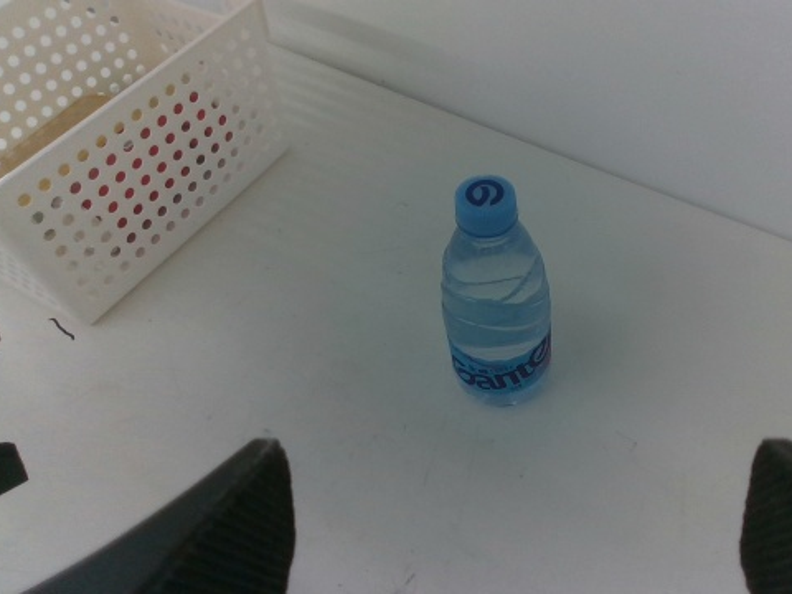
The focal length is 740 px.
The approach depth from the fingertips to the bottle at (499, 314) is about 281 millimeters.
